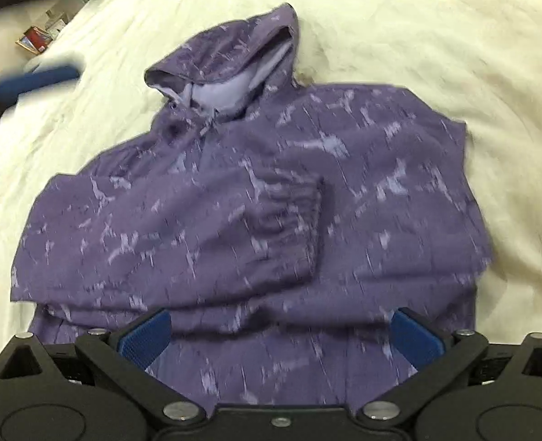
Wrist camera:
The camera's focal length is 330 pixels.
<question>Which is at a greater distance from the camera, the hood @ x=234, y=67 or the purple hoodie @ x=279, y=208?</question>
<answer>hood</answer>
<question>camera distance: the cream bed @ x=529, y=71 less than pixel x=236, y=25?</question>
<answer>Yes.</answer>
<question>Measure the cream bed @ x=529, y=71 to the purple hoodie @ x=279, y=208, straight line. Measure in cm. Digits only.</question>
<answer>28.1</answer>
<question>Estimate how far the hood @ x=234, y=67 lies from pixel x=236, y=25 in the physical scene. Measure in cm. Digits only.</question>
<answer>10.6</answer>
<question>If I'm looking through this camera, how far away is pixel x=348, y=164 (cm)? Digits only.</question>
<answer>26.0</answer>
<question>Does pixel x=382, y=159 appear deeper in the image than pixel x=214, y=173?</question>
<answer>No.</answer>
<question>Measure pixel x=214, y=173 to pixel x=164, y=97, straight line. Measure in cm. Digits only.</question>
<answer>20.4</answer>
